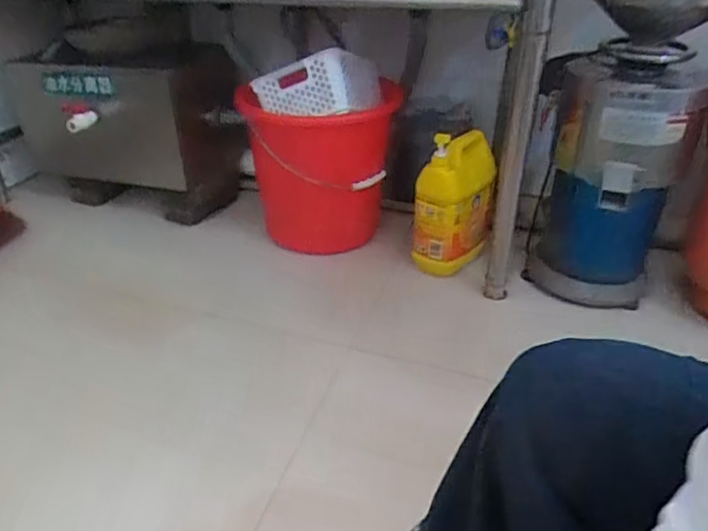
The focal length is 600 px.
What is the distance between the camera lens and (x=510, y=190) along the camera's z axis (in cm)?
143.8

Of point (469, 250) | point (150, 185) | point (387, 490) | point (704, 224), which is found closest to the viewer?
point (387, 490)

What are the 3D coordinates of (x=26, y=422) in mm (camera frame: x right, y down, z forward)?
(-674, 322, 1188)

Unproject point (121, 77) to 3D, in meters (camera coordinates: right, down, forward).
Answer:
(-0.516, -0.416, 1.292)

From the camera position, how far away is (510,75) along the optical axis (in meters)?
1.684

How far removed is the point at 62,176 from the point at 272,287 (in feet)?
2.372

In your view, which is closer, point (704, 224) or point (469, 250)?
point (704, 224)

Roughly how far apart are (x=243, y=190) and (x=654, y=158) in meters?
0.980

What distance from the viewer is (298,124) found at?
112.4cm

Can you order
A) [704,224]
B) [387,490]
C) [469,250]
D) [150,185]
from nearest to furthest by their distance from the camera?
[387,490] < [704,224] < [469,250] < [150,185]

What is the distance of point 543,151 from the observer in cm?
138.2

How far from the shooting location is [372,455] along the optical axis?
2.983 ft

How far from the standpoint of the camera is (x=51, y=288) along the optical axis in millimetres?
1331

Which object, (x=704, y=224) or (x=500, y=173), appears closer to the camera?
(x=704, y=224)

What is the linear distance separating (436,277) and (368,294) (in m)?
0.155

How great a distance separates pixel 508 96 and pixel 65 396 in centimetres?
148.3

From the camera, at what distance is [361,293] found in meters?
1.312

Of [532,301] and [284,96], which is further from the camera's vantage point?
[532,301]

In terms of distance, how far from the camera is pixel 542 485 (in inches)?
17.06

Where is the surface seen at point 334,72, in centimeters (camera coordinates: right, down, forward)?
(-3.8, -36.6, 113.5)

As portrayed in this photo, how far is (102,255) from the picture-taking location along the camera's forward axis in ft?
4.523

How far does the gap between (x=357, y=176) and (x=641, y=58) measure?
564 mm

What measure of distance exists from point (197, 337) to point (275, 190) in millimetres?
402
